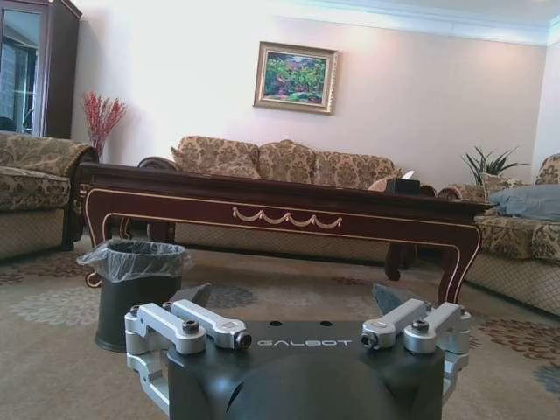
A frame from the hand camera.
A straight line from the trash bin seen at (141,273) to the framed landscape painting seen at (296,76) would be 304 cm long.
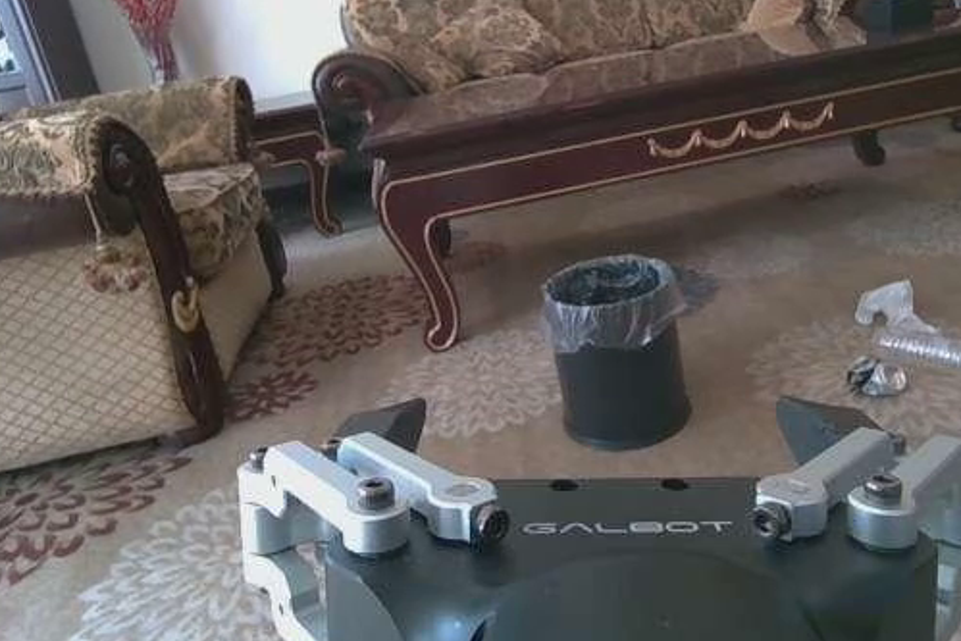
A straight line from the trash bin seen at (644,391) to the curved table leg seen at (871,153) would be 174 cm long.
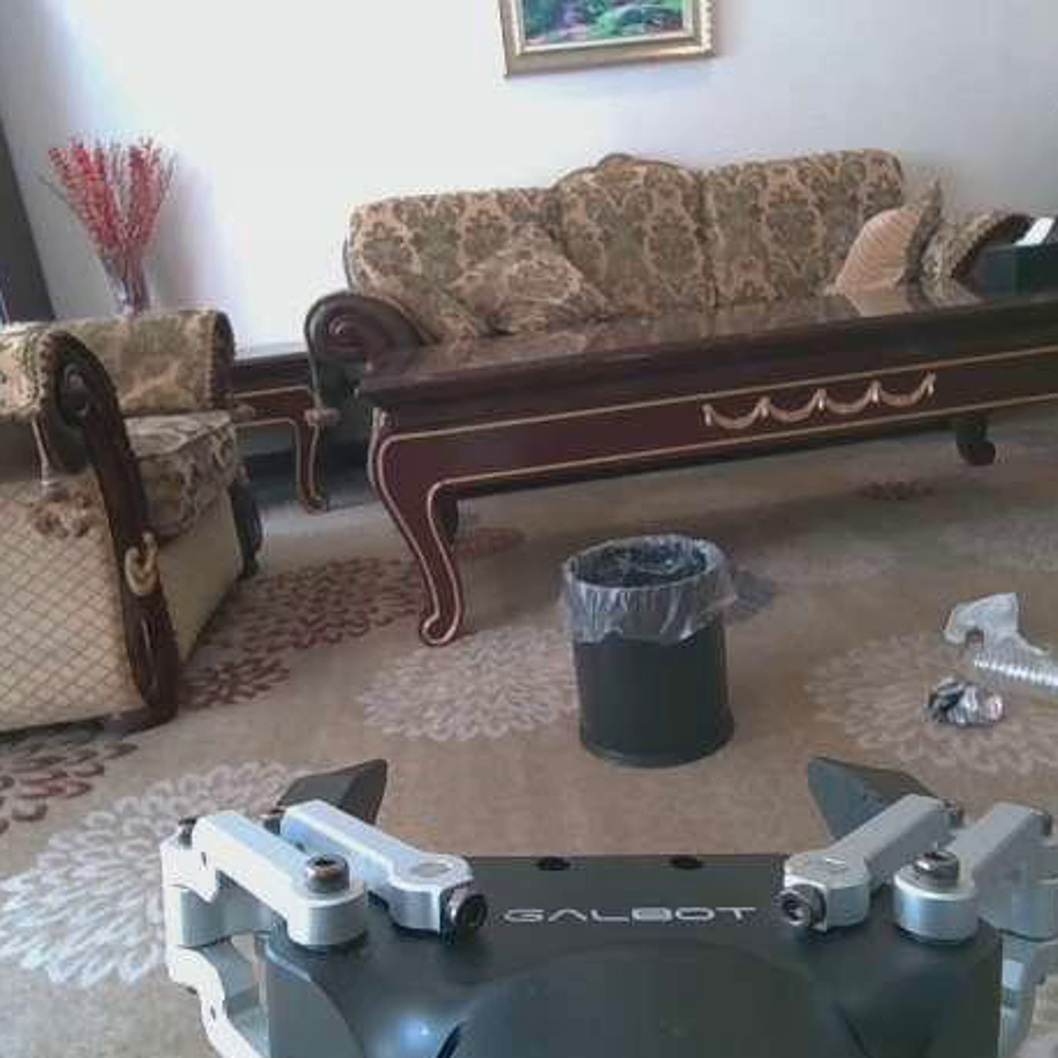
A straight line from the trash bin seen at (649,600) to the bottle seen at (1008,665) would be 57 cm long.
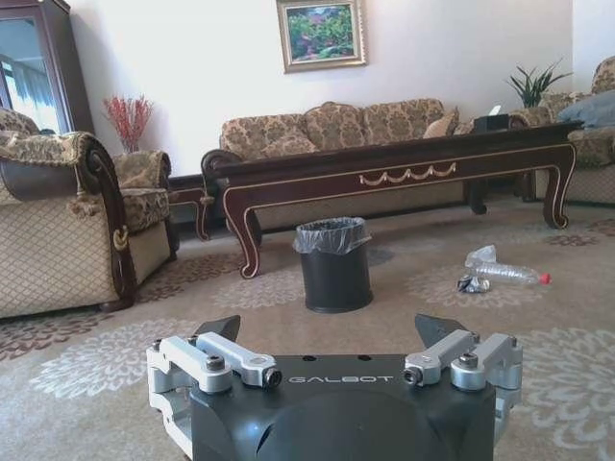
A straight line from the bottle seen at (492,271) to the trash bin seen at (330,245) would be 56 cm long.
